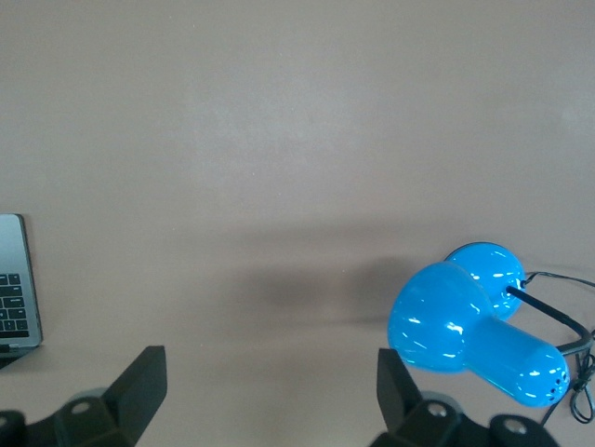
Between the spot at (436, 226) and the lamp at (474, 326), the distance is 258 millimetres.
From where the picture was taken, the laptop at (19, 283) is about 552 millimetres away.
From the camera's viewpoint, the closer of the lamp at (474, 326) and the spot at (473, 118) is the lamp at (474, 326).
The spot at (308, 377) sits 587 millimetres from the camera.
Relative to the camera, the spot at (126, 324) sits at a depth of 571 millimetres.
